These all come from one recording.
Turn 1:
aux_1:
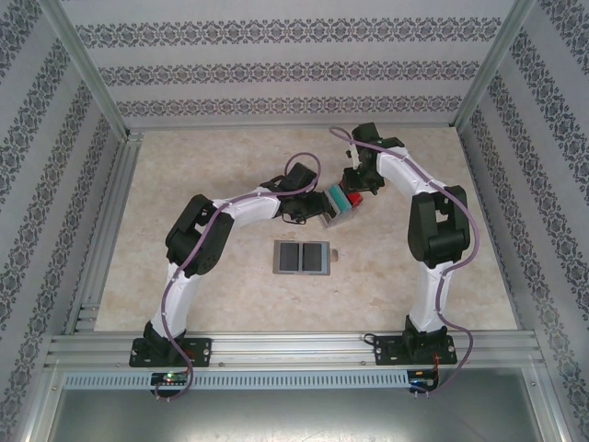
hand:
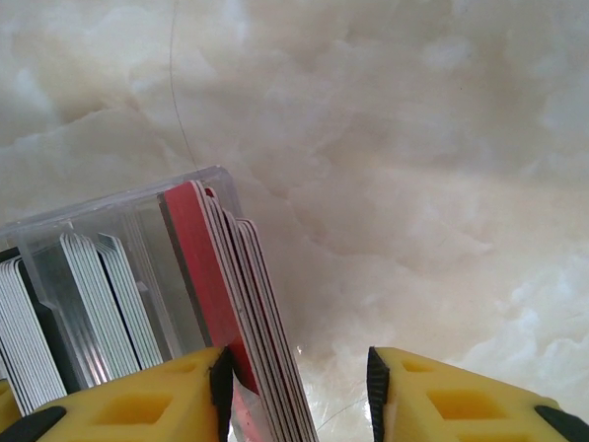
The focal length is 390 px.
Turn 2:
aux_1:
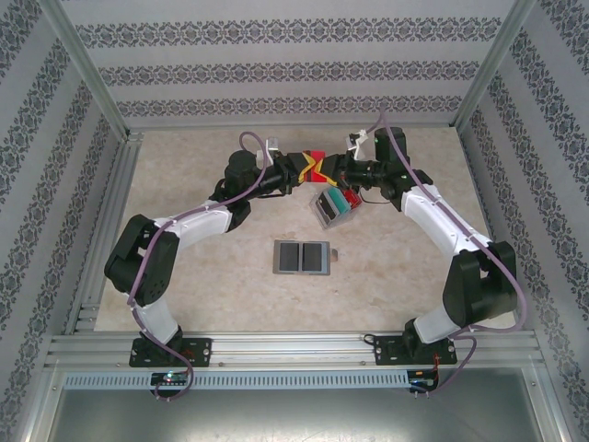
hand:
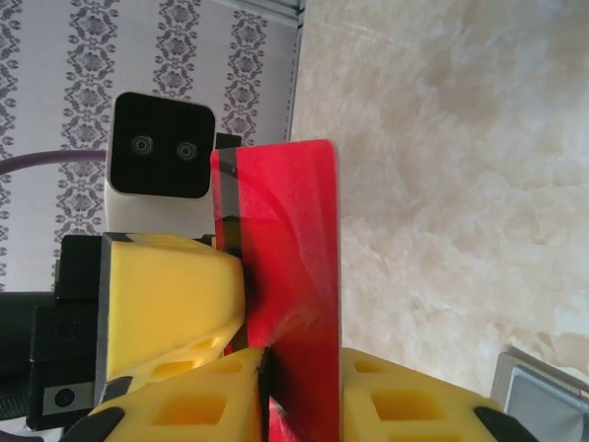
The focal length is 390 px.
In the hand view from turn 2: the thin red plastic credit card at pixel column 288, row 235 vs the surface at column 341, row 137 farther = The surface at column 341, row 137.
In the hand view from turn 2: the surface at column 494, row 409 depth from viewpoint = 62 mm.
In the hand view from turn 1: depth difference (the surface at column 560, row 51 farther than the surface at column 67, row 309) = 34 mm.
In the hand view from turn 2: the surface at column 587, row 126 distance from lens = 260 mm.
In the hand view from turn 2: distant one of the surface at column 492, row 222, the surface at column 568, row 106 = The surface at column 492, row 222.
